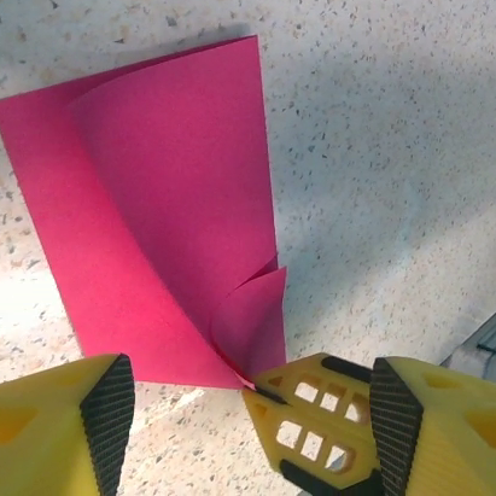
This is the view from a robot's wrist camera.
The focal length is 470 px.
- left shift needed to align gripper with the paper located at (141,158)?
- Yes.
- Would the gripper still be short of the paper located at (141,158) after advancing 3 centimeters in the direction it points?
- Yes.
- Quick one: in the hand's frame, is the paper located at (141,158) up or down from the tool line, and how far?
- That's 1.6 centimeters up, gripper frame.
